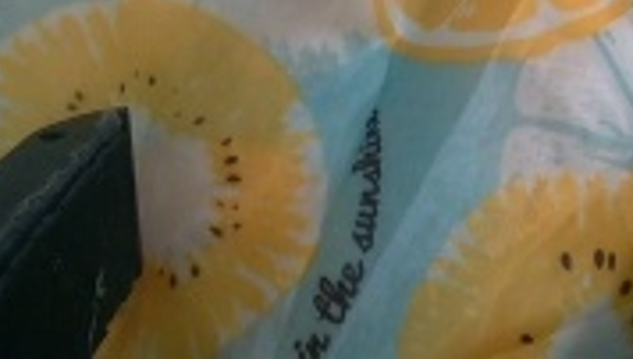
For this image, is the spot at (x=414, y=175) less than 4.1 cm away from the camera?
no
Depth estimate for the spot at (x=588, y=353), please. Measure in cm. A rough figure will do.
9 cm
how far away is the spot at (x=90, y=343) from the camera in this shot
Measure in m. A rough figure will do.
0.09 m
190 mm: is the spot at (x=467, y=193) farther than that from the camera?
no
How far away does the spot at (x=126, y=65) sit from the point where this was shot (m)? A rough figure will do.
0.10 m
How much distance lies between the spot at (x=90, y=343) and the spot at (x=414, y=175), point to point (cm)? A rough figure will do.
4 cm
